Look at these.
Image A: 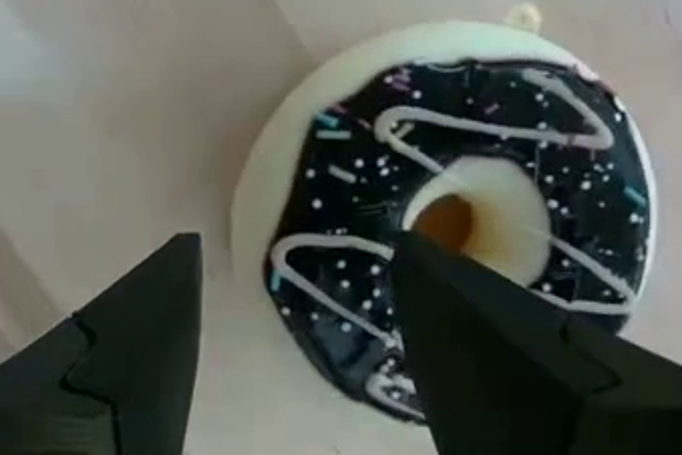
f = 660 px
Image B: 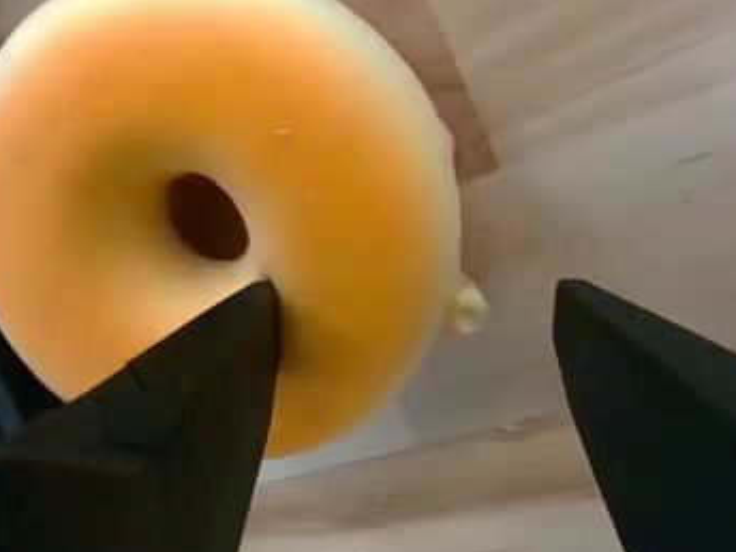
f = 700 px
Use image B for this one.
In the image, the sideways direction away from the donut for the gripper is right.
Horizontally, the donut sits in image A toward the right.
